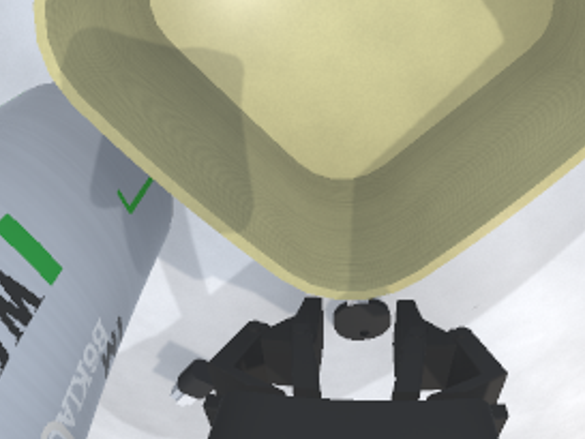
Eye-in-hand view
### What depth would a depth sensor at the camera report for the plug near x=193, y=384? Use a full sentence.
The distance between the lens and the plug near x=193, y=384 is 17.8 cm.

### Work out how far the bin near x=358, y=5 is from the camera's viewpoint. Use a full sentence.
The estimated depth of the bin near x=358, y=5 from the camera is 9.1 cm.

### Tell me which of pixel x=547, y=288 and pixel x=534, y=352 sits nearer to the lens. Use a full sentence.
The nearer to the camera, of pixel x=547, y=288 and pixel x=534, y=352, is pixel x=547, y=288.

